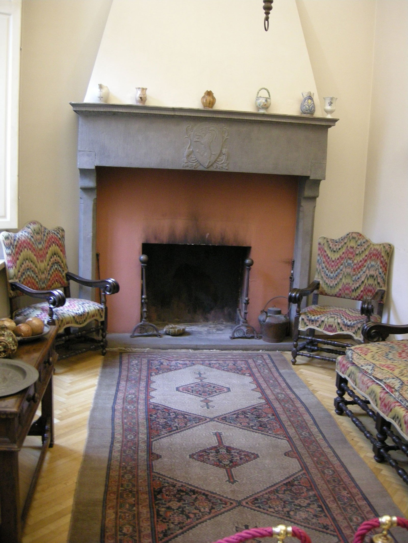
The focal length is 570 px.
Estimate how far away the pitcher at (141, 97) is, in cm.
476.4
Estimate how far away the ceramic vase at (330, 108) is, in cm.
497.5
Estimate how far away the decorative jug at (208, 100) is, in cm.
483.4
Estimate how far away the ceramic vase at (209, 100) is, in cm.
483.4
